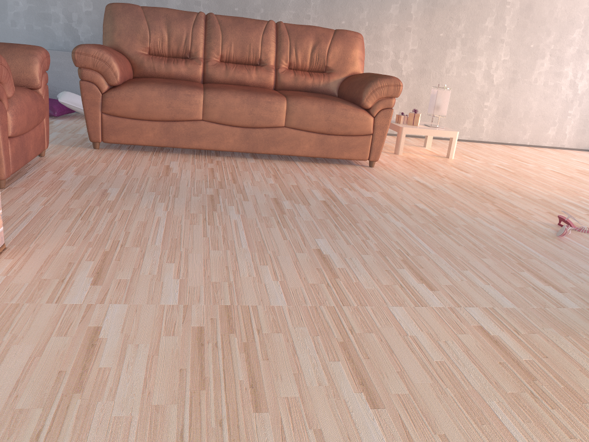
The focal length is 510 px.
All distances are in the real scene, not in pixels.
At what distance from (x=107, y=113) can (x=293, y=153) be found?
1252 mm

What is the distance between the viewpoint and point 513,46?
5424 mm

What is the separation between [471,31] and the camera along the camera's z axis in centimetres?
529

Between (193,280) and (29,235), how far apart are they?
701 millimetres

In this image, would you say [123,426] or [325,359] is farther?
[325,359]

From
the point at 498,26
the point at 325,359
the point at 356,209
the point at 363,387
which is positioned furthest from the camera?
the point at 498,26

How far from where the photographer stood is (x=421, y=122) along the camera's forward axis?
15.7 feet

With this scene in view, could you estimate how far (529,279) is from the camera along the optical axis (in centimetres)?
198

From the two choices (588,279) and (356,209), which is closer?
(588,279)

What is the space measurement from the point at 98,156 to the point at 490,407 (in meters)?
2.73

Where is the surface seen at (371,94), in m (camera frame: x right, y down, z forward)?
(0.54, -0.88, 3.54)

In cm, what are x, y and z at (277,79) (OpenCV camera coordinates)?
(-13, -111, 400)

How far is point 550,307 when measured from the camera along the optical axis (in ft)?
5.80

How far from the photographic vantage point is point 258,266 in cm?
183

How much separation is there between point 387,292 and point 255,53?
110 inches

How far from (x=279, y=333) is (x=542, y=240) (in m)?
1.67

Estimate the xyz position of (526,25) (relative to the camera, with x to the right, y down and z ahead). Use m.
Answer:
(2.44, -2.06, 5.37)

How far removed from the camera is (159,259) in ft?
5.91

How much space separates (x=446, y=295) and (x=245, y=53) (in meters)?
2.85

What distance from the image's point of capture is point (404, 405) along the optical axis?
1174 millimetres

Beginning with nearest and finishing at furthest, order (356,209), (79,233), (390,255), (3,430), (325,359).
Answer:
1. (3,430)
2. (325,359)
3. (79,233)
4. (390,255)
5. (356,209)

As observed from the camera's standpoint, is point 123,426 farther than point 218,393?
No

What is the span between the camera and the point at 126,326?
53.9 inches
